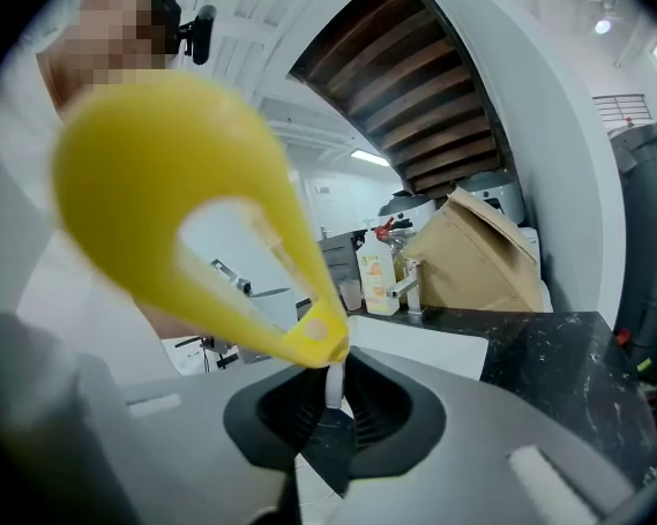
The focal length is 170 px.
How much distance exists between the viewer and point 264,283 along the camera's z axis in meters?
2.290

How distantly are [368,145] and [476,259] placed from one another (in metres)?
3.127

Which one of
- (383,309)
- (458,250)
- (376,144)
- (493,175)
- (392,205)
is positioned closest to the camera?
(458,250)

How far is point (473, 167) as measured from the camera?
1.536 metres

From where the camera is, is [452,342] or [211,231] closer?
[452,342]

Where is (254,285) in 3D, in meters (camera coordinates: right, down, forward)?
(-0.975, 0.301, 2.212)

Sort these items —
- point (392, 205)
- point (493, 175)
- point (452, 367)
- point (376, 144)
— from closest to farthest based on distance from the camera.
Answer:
point (452, 367)
point (493, 175)
point (392, 205)
point (376, 144)

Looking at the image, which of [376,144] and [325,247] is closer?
[325,247]

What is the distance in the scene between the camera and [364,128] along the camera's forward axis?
5.301ft

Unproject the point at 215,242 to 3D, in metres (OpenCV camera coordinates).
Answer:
(-1.390, -0.242, 1.956)

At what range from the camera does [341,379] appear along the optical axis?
0.276 ft

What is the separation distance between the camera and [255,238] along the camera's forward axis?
2.246 meters

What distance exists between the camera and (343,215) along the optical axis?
321.0 cm

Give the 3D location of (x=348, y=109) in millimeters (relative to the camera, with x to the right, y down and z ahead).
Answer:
(178, -1614, 1478)

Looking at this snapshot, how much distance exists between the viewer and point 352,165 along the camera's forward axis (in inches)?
134.06

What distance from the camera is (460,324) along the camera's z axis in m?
0.354

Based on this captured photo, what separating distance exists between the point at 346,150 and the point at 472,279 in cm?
304.6

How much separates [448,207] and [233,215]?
2351mm

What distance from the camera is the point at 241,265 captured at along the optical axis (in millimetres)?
2132

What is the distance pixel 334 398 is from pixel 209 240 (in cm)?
236.5

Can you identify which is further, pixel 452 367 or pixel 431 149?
pixel 431 149

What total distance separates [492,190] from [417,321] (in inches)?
46.50

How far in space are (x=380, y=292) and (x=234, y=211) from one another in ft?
7.322
